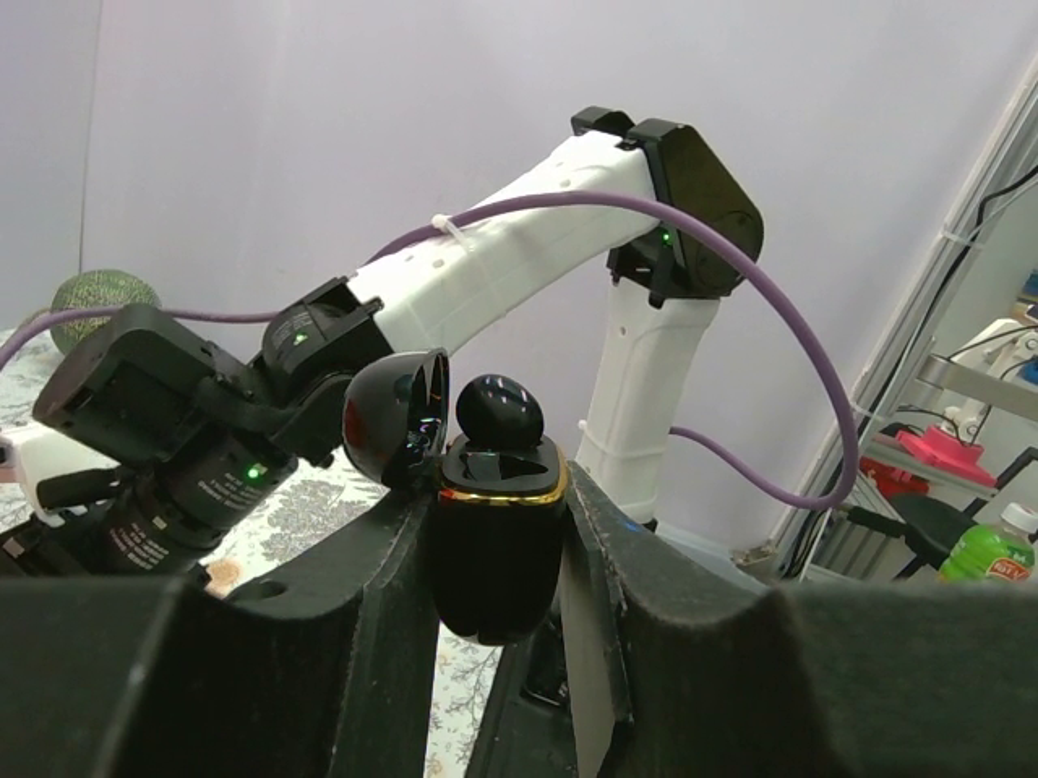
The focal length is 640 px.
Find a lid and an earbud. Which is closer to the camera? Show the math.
Lid: at (1022, 517), depth ≈ 64.0 cm
Earbud: at (498, 414), depth ≈ 13.2 cm
Compare the depths: 13.2 < 64.0
Closer: earbud
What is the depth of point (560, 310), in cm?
79.3
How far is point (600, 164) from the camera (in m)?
0.355
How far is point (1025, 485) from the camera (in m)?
1.723
